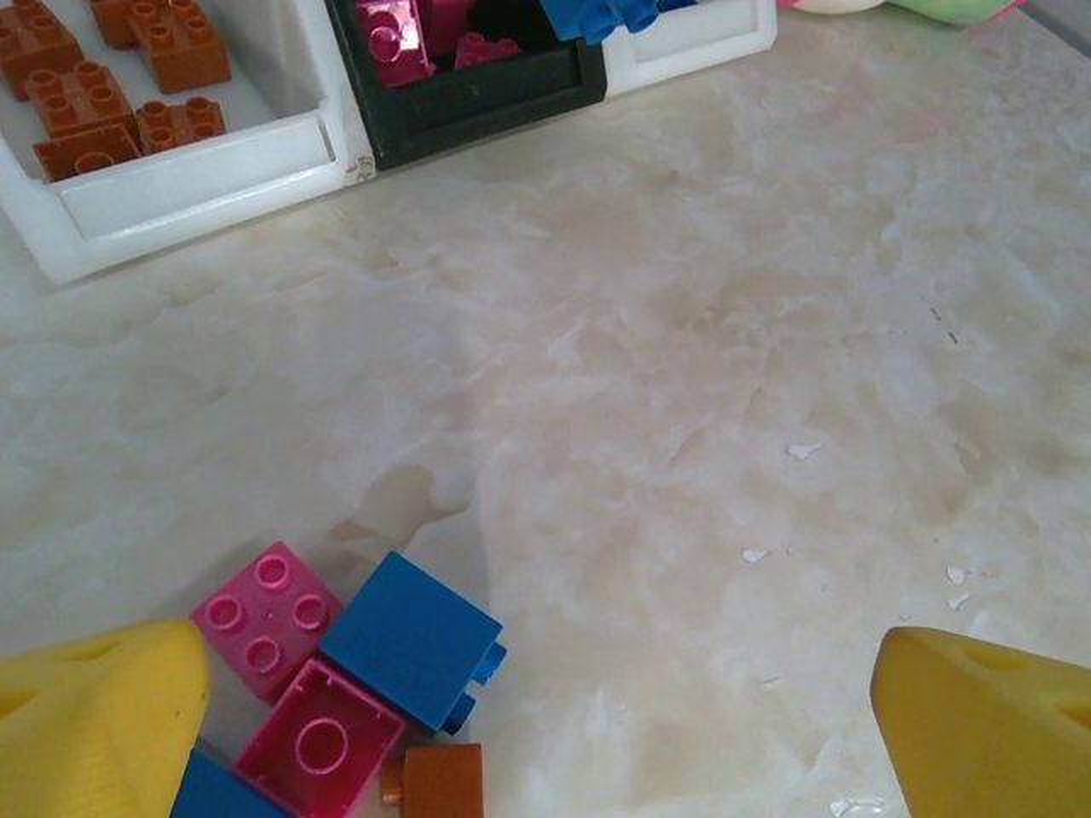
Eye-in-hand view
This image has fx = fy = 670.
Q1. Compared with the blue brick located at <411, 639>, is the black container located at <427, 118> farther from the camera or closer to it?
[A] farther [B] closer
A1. [A] farther

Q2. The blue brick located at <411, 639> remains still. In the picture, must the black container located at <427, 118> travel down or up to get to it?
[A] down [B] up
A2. [A] down

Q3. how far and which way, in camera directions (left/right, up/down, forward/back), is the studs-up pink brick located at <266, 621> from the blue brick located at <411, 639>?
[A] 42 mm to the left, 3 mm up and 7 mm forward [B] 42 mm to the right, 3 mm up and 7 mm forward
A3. [A] 42 mm to the left, 3 mm up and 7 mm forward

